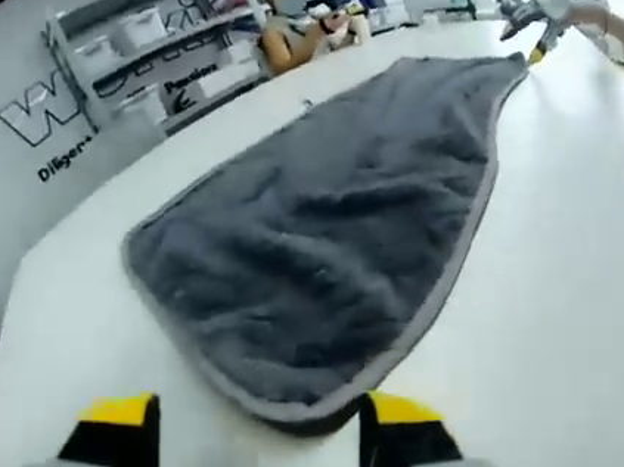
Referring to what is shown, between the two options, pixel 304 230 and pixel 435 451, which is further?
pixel 304 230

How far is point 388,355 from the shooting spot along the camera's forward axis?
139 millimetres

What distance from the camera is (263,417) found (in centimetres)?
13.1

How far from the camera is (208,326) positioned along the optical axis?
0.607 ft

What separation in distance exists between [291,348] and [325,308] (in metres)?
0.029

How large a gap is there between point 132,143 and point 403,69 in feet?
5.847

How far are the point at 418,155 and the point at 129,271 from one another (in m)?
0.296

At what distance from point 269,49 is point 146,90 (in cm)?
96.5

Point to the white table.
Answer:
(577,315)

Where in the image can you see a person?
(289, 27)

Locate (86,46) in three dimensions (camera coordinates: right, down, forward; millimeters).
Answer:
(-1508, -1372, 1447)

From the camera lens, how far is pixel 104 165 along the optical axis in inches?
80.72

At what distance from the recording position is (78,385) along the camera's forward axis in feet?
0.581

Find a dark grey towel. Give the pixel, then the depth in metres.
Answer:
(326,233), 0.210 metres

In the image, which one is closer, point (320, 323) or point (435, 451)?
point (435, 451)

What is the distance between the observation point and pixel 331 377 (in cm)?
13.6

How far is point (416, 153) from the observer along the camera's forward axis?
0.838 ft

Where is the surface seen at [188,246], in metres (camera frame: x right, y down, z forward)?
(-0.110, 0.011, 0.262)

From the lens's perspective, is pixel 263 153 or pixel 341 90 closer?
pixel 263 153

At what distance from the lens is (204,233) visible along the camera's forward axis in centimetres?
26.9
